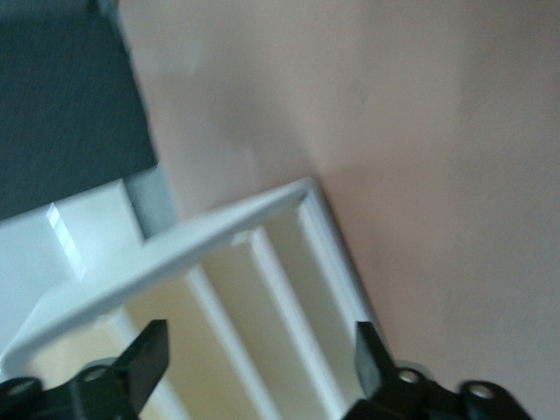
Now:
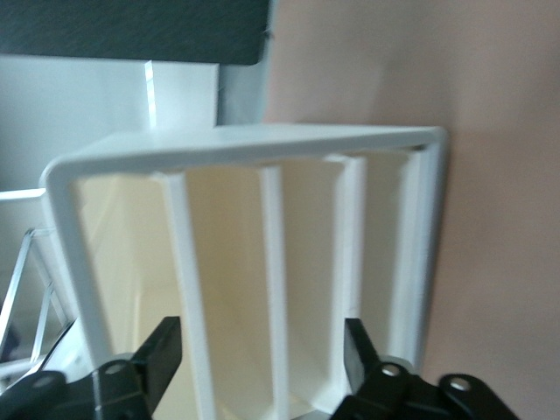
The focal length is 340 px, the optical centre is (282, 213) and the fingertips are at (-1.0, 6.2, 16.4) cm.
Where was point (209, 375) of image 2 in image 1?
out of view
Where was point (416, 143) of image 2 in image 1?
[297, 195]
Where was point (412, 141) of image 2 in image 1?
[293, 196]
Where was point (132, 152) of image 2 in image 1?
[72, 312]
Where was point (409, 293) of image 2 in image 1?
[352, 312]
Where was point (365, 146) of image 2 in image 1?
[261, 215]
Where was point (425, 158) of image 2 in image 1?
[309, 204]
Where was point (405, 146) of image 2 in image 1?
[291, 202]
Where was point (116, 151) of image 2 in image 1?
[57, 317]
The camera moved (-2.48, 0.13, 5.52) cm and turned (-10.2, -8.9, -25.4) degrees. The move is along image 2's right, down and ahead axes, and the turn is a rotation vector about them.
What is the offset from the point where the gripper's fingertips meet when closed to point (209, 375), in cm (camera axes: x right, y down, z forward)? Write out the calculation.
Same point in image 1: out of view, so can't triangulate
Depth by eye ≈ 25.3 cm
Right of the camera ≈ -5.5 cm
Down from the camera ≈ 12.2 cm
Offset = (right, down, depth) − fingertips = (-5.5, 12.2, 25.3) − (-1.0, 6.2, 16.4) = (-4.5, 6.0, 8.9) cm
If I closed now, would that point be between the fingertips? no
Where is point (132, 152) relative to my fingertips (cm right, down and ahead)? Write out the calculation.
Same point in image 1: (72, 312)
Lens distortion: small
Without the rotation = (72, 312) rotated by (10.2, 8.9, 25.4) degrees = (133, 167)
Disparity in y = 167 − 152 = 15 px
Pixels from centre = 167 − 213 = -46 px
Depth = (focal length × move down − pixels from centre × move ahead) / disparity = (340 × 0.13 − (-46) × 5.52) / 15 = (44.2 − (-253.92)) / 15 = 298.12 / 15 = 19.9 cm
Right of the camera = (x − centre x) × depth / focal length = (132 − 282) × 19.9 / 340 = -8.8 cm
Down from the camera = (y − centre y) × depth / focal length = (152 − 213) × 19.9 / 340 = -3.6 cm
Offset = (right, down, depth) − fingertips = (-8.8, -3.6, 19.9) − (-1.0, 6.2, 16.4) = (-7.8, -9.8, 3.5) cm
If I closed now, would that point be between the fingertips? no
